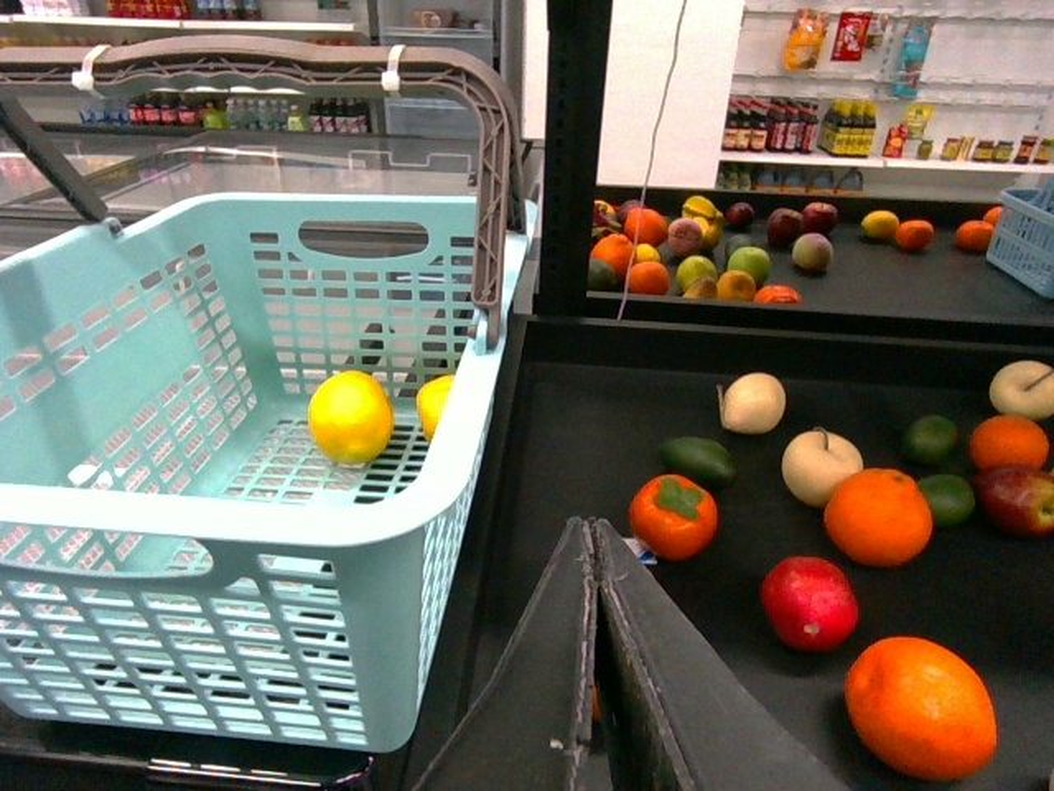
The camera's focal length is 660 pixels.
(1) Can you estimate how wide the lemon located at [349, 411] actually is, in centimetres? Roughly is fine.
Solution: It measures about 7 cm.
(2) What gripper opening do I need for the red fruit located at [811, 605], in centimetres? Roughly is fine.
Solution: The red fruit located at [811, 605]: about 7 cm.
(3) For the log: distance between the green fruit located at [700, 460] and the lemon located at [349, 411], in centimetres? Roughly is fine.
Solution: About 40 cm, straight-line.
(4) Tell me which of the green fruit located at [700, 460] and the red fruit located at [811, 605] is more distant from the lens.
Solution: The green fruit is deeper.
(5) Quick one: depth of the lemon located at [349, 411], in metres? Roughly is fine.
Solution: Close to 0.50 m.
